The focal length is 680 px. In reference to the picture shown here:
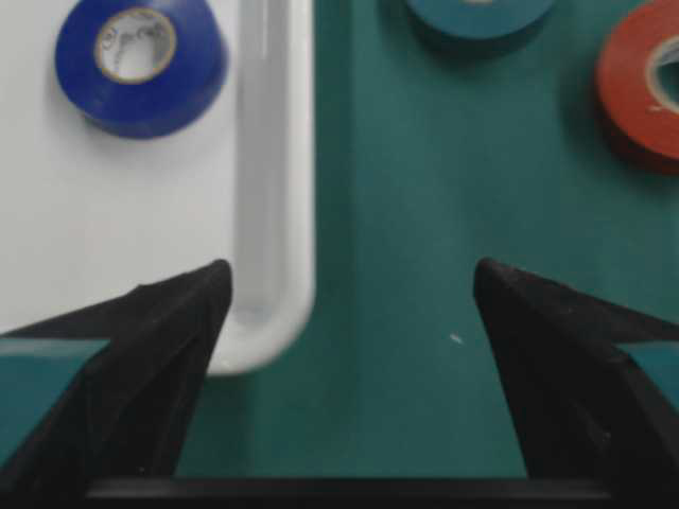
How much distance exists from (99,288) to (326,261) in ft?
0.33

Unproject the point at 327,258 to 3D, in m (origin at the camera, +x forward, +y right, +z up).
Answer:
(0.288, -0.001, -0.004)

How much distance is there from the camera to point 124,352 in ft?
0.34

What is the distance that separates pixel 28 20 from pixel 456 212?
23.0 cm

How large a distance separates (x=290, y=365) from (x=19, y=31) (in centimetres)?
21.4

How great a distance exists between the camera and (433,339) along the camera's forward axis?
274 mm

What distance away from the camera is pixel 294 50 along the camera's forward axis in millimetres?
264

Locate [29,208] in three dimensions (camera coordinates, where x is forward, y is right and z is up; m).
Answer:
(0.308, -0.138, 0.019)

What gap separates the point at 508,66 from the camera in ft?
0.98

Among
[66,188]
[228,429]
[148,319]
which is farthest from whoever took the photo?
[66,188]

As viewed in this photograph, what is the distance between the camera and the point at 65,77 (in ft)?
0.98

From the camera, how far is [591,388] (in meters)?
0.10

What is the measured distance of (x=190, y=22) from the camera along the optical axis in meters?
0.30

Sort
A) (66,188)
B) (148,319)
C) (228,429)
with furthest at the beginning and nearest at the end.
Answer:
(66,188)
(228,429)
(148,319)

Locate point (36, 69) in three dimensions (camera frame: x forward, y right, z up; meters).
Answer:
(0.325, -0.142, 0.087)

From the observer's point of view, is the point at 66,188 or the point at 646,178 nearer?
the point at 646,178

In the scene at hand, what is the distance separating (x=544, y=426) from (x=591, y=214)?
6.75 inches

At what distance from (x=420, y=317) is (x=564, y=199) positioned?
0.256ft

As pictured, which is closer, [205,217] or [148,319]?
[148,319]

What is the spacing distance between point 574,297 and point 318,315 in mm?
163

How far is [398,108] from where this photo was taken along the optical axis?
30.0cm

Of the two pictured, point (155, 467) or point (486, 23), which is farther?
point (486, 23)

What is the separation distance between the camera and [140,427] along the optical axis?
0.13 metres
